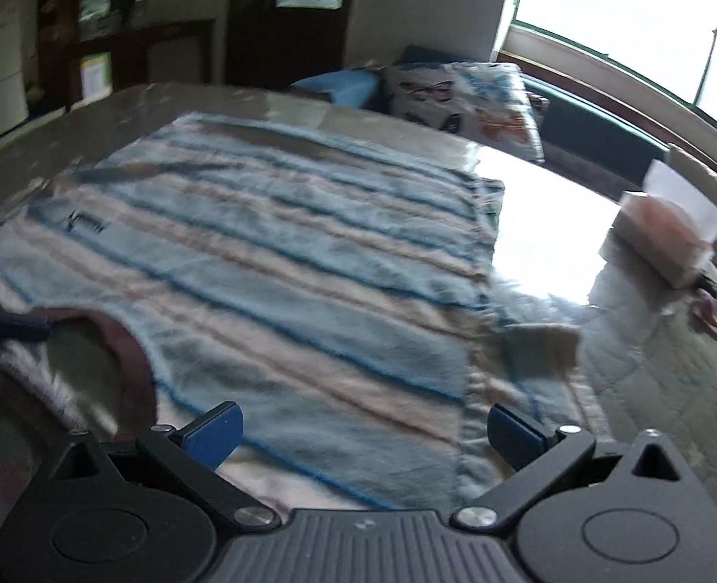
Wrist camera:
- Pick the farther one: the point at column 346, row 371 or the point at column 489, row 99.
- The point at column 489, row 99.
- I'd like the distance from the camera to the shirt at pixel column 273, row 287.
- Around 23.9cm.
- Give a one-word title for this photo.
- Stripes
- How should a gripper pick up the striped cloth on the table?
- Pinch an edge and lift gently
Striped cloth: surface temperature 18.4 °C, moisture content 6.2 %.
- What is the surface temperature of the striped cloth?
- The surface temperature of the striped cloth is 18.4 °C.
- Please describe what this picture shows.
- A striped blue and beige garment lies spread out on a table in front of a two-fingered gripper, with a blue sofa, a patterned cushion and a bright window behind it.
